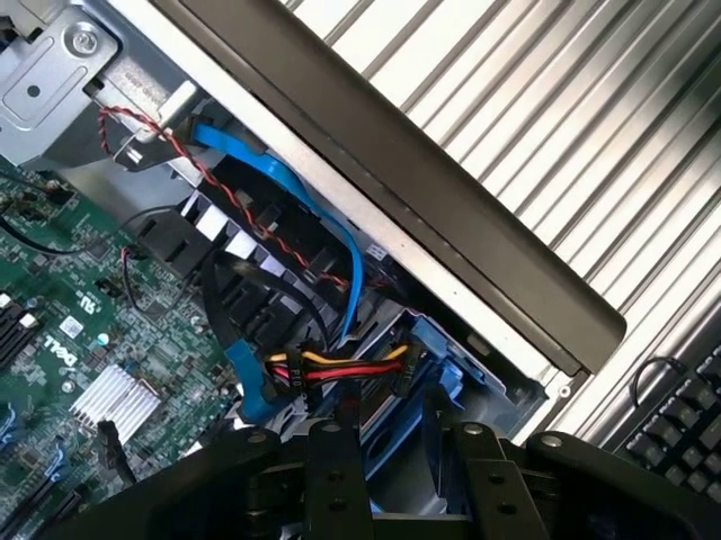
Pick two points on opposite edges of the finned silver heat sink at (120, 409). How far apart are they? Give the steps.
True span ≈ 4.5 cm
Opposite edges: (91, 383), (140, 426)
Span in the image = √((140 − 91)² + (426 − 383)²) = 65 px
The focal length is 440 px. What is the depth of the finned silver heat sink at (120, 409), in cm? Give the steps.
Distance = focal length × true span ÷ span in the image = 440 × 4.5 ÷ 65 = 30.5 cm
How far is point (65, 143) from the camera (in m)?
0.241
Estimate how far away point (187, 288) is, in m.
0.320
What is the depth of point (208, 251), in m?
0.246
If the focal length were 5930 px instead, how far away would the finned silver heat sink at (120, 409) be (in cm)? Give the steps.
Distance = focal length × true span ÷ span in the image = 5930 × 4.5 ÷ 65 = 410.5 cm
